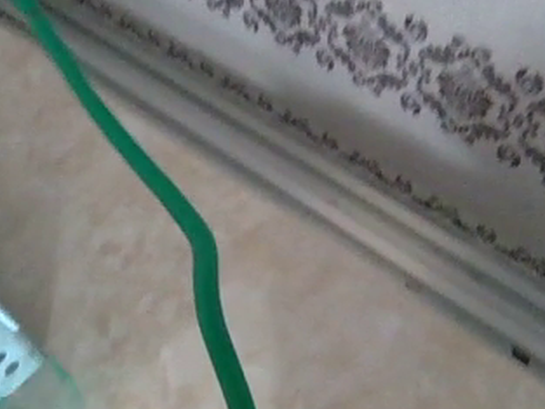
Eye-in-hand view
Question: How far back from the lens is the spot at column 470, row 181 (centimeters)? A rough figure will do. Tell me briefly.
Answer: The spot at column 470, row 181 has a depth from the camera of 39 cm.

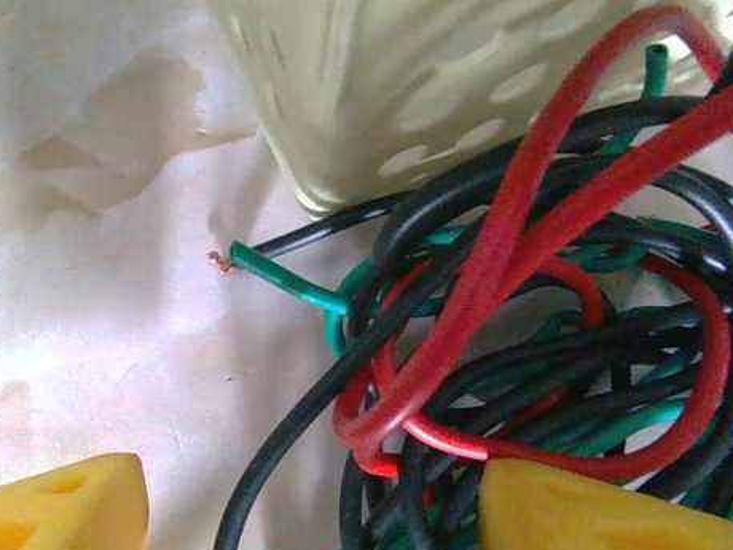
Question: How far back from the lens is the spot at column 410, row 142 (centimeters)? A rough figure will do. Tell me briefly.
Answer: The spot at column 410, row 142 has a depth from the camera of 10 cm.

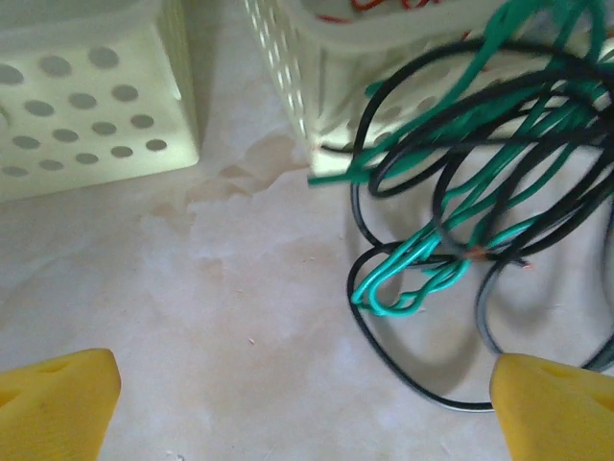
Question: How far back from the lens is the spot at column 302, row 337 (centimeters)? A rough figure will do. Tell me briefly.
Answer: The spot at column 302, row 337 has a depth from the camera of 15 cm.

